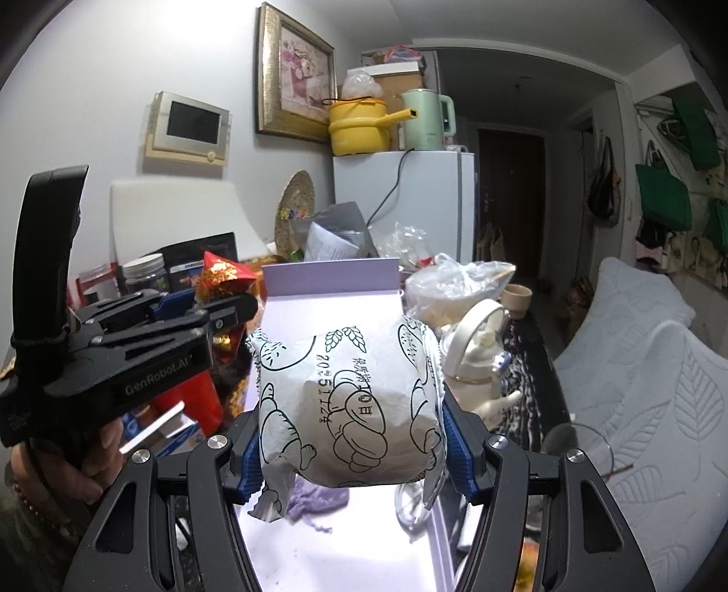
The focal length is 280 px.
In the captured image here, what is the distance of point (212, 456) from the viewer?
0.065 meters

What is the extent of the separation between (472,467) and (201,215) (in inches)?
26.01

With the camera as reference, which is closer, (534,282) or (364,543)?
(364,543)

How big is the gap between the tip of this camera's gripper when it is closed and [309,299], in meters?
0.343

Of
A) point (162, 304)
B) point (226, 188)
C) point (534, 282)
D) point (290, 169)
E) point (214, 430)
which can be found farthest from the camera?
point (534, 282)

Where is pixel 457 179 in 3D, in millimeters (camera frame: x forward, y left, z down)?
(832, -334, -442)

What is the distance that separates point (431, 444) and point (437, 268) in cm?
39.1

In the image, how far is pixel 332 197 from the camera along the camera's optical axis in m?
1.151

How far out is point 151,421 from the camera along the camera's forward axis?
28.7 cm

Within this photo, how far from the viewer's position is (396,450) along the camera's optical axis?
0.079m

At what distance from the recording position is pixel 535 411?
14.74 inches

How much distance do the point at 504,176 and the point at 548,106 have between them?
129.2cm

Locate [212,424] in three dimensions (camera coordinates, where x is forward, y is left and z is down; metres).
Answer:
(0.363, 0.222, 0.173)

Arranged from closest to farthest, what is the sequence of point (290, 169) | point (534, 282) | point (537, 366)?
point (537, 366), point (290, 169), point (534, 282)

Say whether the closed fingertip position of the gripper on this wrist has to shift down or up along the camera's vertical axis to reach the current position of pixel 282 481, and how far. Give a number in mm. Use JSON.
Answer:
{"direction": "down", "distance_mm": 22}

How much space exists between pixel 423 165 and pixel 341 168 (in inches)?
12.10

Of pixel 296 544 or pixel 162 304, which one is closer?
pixel 162 304

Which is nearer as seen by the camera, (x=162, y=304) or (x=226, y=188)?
(x=162, y=304)

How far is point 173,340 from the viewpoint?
105 millimetres

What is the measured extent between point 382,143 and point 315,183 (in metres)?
0.305

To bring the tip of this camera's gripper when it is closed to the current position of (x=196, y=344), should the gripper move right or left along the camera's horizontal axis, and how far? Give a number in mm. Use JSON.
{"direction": "left", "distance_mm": 73}

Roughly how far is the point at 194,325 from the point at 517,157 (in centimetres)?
390.2

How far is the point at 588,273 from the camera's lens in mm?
1898

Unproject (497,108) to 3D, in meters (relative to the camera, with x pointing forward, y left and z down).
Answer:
(2.180, -1.518, -2.198)

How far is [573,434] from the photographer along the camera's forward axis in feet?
0.681

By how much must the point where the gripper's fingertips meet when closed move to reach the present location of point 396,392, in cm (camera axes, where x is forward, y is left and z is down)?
(-4.6, -1.1, -1.1)

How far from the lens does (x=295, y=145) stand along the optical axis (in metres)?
0.849
